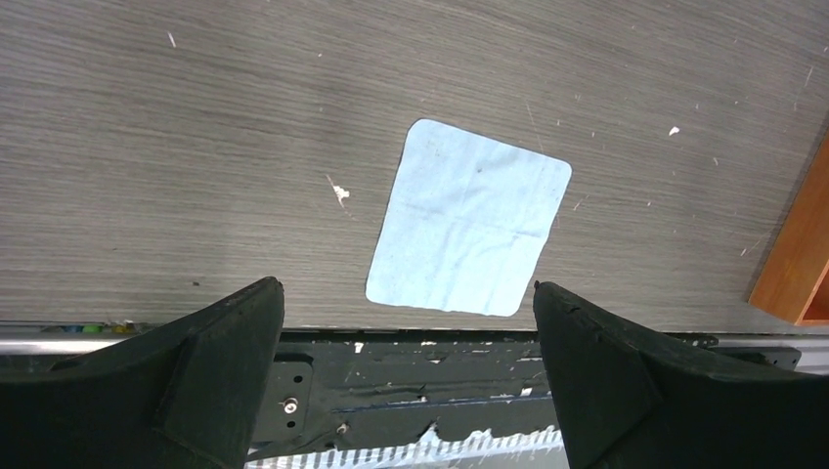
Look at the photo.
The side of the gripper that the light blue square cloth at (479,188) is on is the right.
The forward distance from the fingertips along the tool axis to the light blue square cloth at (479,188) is 14 cm.
